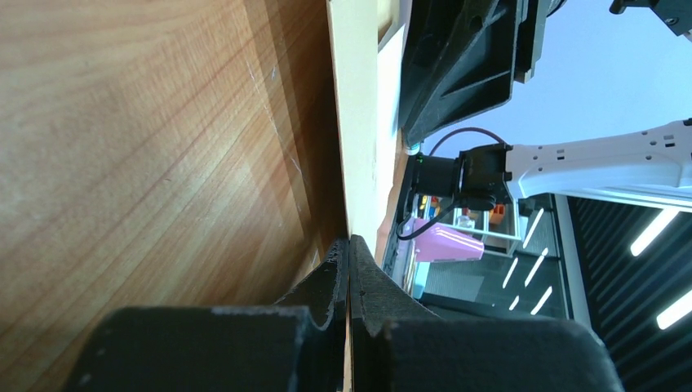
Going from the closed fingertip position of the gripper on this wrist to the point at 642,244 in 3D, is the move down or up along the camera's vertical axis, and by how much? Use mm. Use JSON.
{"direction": "down", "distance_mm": 405}

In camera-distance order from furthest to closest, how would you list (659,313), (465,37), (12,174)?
(659,313) → (465,37) → (12,174)

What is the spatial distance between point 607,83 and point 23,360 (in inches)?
34.49

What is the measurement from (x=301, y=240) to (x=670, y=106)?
876mm

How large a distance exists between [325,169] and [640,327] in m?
4.030

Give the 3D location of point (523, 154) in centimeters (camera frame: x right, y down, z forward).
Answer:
(23.0, -6.0, 47.2)

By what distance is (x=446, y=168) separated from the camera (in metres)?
0.531

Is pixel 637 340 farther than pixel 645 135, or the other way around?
pixel 637 340

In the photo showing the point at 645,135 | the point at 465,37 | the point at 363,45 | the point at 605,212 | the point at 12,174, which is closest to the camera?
the point at 12,174

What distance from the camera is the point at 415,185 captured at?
542mm

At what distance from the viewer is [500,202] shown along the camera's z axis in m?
0.504

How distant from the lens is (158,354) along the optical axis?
0.031 meters

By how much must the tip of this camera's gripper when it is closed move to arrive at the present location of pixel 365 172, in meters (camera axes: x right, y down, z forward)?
(0.008, -0.030, 0.021)

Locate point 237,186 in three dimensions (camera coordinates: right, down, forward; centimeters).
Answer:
(-2.7, -0.3, 8.4)

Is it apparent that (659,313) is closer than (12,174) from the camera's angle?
No

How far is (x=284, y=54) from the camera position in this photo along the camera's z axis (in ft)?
0.317

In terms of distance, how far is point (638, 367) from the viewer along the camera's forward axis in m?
2.979

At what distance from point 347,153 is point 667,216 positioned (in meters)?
4.004

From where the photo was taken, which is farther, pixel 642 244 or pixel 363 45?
pixel 642 244

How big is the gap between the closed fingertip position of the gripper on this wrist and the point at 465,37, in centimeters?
14.0

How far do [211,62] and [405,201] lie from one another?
465 millimetres

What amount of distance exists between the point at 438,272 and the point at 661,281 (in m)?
2.292

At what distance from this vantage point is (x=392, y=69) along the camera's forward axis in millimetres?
186

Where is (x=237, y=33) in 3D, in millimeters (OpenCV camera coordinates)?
(-24, -35, 75)

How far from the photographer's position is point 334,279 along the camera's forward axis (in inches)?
3.70

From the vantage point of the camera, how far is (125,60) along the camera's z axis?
5.0 centimetres

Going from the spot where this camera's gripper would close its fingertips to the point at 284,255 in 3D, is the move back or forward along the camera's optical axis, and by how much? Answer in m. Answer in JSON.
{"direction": "back", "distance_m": 0.031}
